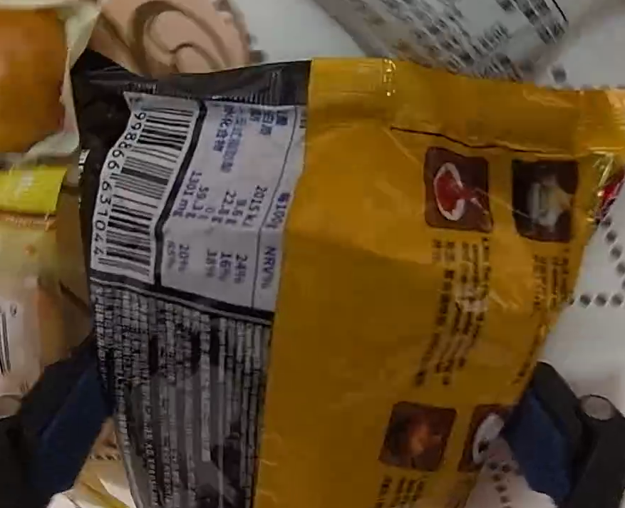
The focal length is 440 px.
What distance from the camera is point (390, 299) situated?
0.220 ft

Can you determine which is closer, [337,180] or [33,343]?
[337,180]

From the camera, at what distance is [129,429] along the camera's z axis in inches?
3.41

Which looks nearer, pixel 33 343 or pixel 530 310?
pixel 530 310

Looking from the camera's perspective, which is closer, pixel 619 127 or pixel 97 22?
pixel 619 127

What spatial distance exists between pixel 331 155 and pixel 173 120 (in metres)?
0.032

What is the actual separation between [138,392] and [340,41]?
0.083 metres

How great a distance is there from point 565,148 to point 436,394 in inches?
1.95

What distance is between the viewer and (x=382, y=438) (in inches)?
3.03

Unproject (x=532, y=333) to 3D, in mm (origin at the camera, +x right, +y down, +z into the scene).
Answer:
(37, 14, 66)

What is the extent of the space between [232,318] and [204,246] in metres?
0.014

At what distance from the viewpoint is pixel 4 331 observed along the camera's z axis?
0.299 ft

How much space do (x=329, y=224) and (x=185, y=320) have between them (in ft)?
0.104

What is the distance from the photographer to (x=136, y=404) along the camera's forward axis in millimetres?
84

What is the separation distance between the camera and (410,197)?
6.9 cm

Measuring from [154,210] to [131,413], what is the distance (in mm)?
46

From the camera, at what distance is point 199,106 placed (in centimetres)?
7.9

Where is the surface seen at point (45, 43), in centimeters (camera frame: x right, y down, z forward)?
(-6.8, -5.1, 8.6)

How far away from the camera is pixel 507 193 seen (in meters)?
0.071

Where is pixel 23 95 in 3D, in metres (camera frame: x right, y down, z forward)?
(-0.074, -0.038, 0.089)

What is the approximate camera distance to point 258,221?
0.070 metres
